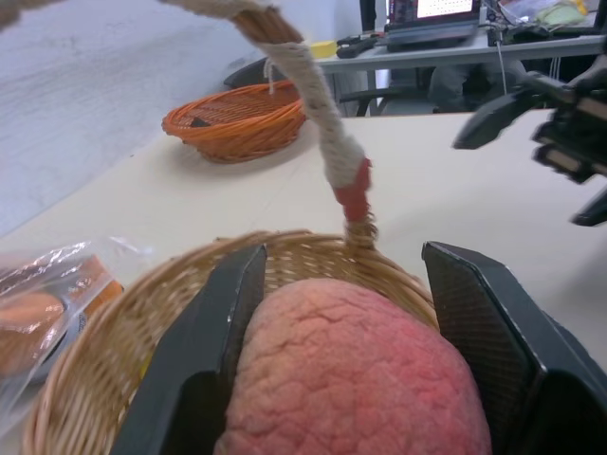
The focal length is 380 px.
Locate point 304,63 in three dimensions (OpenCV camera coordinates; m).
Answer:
(0.001, -0.063, 0.141)

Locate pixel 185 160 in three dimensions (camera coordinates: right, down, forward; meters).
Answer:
(-0.213, -0.123, 0.673)

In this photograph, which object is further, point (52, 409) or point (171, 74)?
point (171, 74)

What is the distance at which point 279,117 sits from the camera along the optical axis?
0.56 metres

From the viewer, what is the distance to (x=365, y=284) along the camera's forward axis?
0.23m

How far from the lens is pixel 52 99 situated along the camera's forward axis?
591 millimetres

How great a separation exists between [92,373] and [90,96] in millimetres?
596

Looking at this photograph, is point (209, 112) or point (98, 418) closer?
point (98, 418)

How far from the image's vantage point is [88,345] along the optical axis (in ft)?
0.67

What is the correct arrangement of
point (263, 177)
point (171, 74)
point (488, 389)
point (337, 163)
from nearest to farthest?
point (488, 389)
point (337, 163)
point (263, 177)
point (171, 74)

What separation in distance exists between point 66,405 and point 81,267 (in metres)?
0.20

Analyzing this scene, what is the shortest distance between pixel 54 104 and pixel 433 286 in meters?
0.69

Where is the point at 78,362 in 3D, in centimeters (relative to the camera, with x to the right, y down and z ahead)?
(-11.9, 7.1, 19.6)

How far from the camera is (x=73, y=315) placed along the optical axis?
0.998 feet

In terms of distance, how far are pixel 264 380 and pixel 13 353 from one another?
332 mm

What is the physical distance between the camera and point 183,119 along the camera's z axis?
698 mm

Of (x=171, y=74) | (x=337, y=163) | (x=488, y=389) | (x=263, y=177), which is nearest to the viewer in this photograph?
(x=488, y=389)

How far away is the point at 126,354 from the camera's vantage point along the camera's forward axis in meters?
0.23

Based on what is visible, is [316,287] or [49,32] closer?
[316,287]

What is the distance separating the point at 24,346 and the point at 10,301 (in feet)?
0.14

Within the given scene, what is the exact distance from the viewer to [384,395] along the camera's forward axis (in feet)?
0.19

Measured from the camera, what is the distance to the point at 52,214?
0.57 m

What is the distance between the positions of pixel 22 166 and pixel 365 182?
23.78 inches
